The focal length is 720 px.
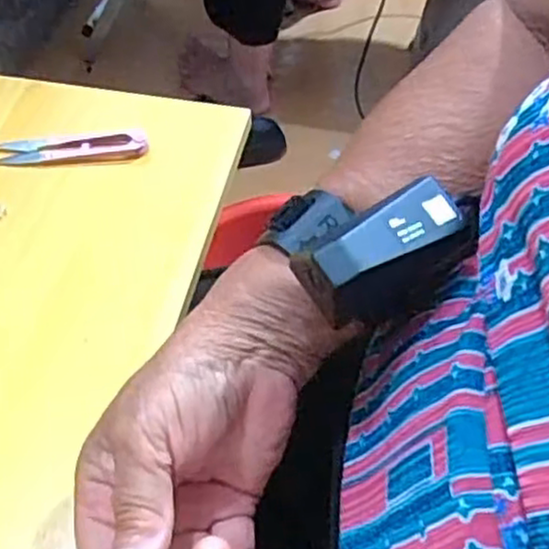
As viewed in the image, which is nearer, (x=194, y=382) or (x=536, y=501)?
(x=536, y=501)

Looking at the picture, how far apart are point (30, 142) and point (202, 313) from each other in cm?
23.2

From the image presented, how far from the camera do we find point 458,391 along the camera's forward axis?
26.5 cm

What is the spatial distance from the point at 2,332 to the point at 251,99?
0.977 m

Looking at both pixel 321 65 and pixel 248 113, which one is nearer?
pixel 248 113

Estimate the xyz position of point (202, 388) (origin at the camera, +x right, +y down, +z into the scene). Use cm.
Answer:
(-2.9, 4.4, 29.8)

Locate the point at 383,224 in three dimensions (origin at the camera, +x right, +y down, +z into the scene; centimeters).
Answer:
(4.2, -2.0, 28.3)

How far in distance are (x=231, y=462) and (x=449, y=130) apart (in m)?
0.173

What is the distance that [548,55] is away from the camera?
1.049 feet

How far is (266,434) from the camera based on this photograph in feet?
1.072

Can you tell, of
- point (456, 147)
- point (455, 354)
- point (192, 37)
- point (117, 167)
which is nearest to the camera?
point (455, 354)

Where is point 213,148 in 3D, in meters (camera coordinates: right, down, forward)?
(-0.041, -0.085, 0.479)

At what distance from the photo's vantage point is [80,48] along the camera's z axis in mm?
1254

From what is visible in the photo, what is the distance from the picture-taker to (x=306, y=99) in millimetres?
1359

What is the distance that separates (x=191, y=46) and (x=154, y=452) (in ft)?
3.674

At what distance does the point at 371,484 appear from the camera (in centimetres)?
29.9

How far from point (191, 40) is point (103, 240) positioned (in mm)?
955

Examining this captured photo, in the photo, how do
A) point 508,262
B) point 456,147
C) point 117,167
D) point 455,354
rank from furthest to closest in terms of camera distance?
1. point 117,167
2. point 456,147
3. point 455,354
4. point 508,262

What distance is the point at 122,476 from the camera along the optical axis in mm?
286

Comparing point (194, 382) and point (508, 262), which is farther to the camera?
point (194, 382)

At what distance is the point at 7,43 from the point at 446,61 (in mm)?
1027

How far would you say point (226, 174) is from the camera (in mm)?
467

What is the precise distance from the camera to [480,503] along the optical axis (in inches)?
9.38
